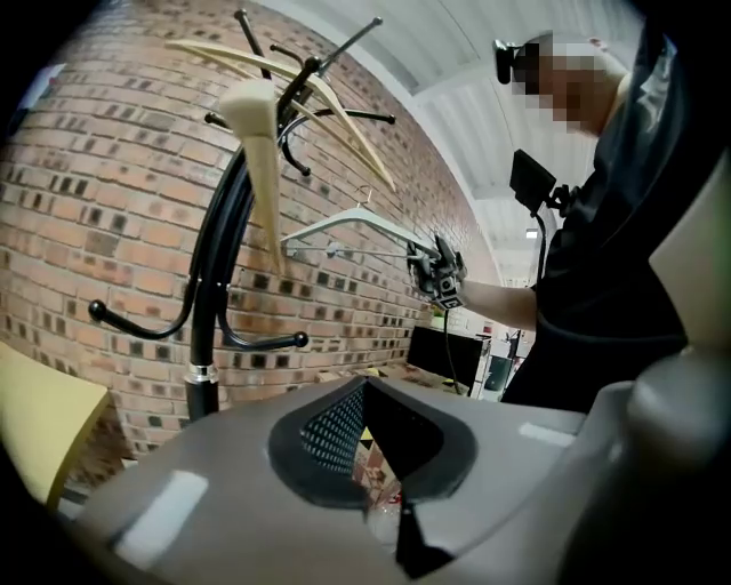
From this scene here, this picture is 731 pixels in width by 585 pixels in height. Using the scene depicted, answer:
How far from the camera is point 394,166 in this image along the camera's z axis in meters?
0.797

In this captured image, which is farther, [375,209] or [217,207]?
[375,209]

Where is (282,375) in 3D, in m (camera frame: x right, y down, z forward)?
(-0.273, 0.285, 0.512)

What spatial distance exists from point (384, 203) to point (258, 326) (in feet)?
2.392

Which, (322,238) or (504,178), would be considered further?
(504,178)

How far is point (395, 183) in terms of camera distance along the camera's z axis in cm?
81.1

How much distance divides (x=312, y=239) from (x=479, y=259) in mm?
2371

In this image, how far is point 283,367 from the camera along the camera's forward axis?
0.515 meters

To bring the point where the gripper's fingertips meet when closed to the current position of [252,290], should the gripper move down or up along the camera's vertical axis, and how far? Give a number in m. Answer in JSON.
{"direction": "up", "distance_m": 0.053}

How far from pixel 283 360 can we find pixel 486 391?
324.9 cm

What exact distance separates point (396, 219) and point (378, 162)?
603 mm

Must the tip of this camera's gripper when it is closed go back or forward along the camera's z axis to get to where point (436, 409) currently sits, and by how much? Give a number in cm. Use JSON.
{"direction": "back", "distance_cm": 5.0}

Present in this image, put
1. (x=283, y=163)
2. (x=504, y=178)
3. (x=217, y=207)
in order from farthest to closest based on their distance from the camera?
(x=504, y=178), (x=283, y=163), (x=217, y=207)

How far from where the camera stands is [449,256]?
33.8cm

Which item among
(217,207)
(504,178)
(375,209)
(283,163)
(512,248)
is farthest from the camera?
(512,248)

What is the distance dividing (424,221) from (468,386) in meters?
0.976

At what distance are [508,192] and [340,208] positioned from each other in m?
2.319

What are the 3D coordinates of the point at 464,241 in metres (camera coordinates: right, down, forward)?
(1.036, -0.509, 1.593)

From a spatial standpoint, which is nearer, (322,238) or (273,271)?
(273,271)

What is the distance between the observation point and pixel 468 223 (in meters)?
1.709

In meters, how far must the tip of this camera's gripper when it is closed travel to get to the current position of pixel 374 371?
0.714

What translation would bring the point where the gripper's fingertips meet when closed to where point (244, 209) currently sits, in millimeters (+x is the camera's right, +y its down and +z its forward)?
(-167, -162, 81)

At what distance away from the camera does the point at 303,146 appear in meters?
0.477

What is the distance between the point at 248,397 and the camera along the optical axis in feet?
1.426

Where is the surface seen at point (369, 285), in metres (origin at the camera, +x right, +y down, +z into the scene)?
(0.024, -0.025, 0.744)

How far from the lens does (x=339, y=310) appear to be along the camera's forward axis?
2.134ft

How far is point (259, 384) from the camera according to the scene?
461 millimetres
